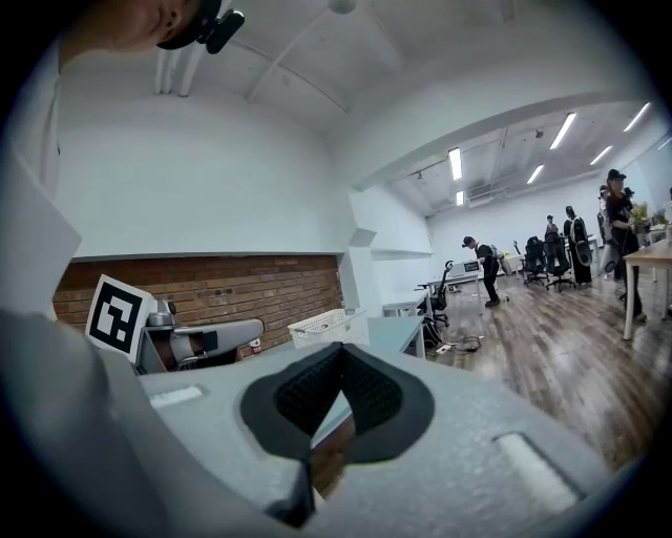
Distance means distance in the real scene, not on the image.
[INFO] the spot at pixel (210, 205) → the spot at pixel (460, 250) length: 609.6 centimeters
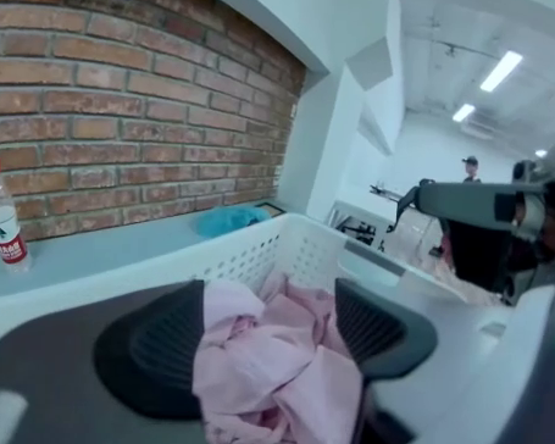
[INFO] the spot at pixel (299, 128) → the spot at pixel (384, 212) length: 86.3 centimeters
